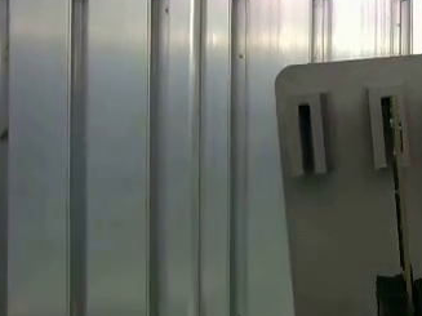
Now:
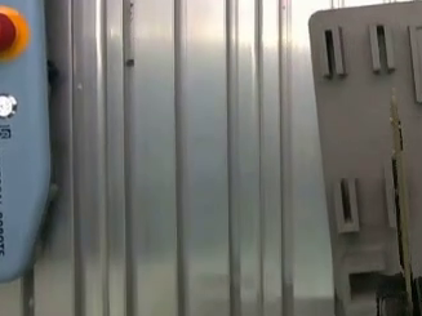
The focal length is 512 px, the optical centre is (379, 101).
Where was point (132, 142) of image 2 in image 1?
[4, 257]
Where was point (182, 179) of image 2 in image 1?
[81, 315]
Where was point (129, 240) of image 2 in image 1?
out of view
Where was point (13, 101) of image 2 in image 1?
out of view
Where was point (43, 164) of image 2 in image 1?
out of view
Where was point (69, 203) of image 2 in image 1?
out of view
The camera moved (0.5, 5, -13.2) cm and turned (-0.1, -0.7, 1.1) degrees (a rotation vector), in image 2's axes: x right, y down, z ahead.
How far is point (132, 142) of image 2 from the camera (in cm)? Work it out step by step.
Match in image 1: (4, 257)
Lens distortion: too large to triangulate
Estimated depth ≈ 38.7 cm
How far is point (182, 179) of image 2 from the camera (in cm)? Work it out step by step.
Match in image 1: (81, 315)
Lens distortion: too large to triangulate
Estimated depth ≈ 38.8 cm
